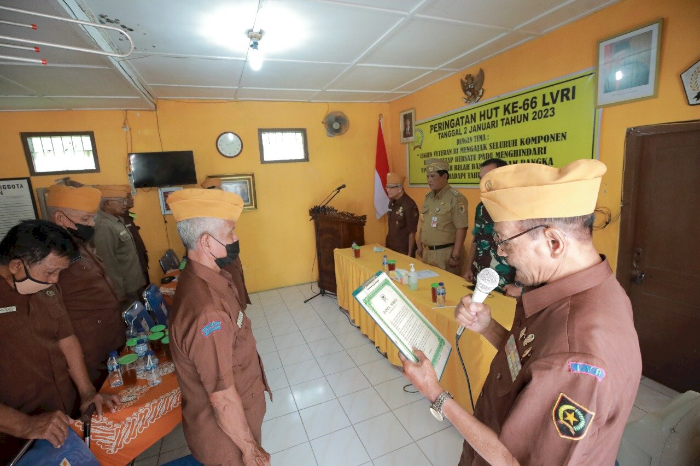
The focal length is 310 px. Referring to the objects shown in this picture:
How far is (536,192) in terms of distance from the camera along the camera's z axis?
0.80 m

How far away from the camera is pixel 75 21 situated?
1.22 m

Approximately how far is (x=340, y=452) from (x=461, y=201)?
253cm

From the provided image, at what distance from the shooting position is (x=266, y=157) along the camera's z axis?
15.5 ft

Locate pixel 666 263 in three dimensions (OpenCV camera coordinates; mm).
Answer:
(2332, 222, 2258)

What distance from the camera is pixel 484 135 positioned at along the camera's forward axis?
346 centimetres

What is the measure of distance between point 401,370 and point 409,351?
2121mm

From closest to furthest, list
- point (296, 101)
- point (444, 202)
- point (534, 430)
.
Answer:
point (534, 430) < point (444, 202) < point (296, 101)

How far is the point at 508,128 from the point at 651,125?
3.85 ft

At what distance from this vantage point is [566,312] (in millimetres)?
751

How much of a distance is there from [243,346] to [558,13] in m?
3.15

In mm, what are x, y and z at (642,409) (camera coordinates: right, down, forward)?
(2076, 1252, 2172)

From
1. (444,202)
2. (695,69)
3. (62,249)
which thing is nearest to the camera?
(62,249)

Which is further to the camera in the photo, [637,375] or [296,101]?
[296,101]

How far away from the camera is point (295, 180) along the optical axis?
493cm

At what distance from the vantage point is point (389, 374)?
2764 millimetres

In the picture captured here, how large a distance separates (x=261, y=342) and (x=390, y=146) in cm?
378

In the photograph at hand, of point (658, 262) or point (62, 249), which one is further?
point (658, 262)

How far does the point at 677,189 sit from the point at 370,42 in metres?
2.55

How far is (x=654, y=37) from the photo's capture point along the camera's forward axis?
2.05 m

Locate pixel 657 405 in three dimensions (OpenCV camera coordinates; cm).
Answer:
(221, 124, 221)

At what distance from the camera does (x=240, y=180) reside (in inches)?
180
